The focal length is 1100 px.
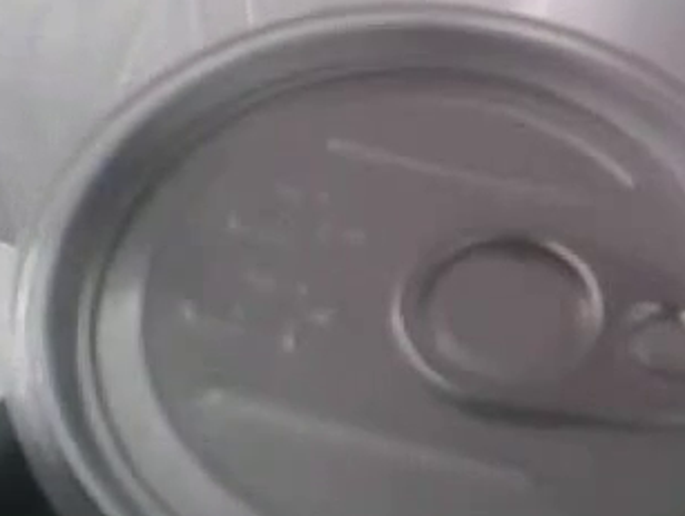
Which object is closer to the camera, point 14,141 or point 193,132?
point 193,132

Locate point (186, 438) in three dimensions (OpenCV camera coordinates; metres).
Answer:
(-0.013, 0.015, 0.096)

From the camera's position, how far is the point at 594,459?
9.5 centimetres

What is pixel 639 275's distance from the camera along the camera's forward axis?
9.7 cm

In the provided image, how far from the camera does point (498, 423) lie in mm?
96

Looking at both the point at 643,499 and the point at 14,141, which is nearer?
the point at 643,499

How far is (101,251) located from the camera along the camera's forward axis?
0.325 ft

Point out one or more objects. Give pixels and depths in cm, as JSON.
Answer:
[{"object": "cylindrical dark can", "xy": [418, 365], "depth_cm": 9.7}]

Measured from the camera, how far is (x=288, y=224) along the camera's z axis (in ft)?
0.33

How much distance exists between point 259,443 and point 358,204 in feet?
0.07

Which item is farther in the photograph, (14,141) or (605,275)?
(14,141)

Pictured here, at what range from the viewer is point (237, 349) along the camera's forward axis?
9.8 cm

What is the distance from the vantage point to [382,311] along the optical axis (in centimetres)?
9.8

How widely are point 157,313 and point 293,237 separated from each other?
14 millimetres

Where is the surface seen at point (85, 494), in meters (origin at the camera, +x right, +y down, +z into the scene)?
(-0.020, 0.018, 0.089)

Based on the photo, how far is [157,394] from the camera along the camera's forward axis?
9.7cm

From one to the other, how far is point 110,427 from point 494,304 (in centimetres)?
3.4
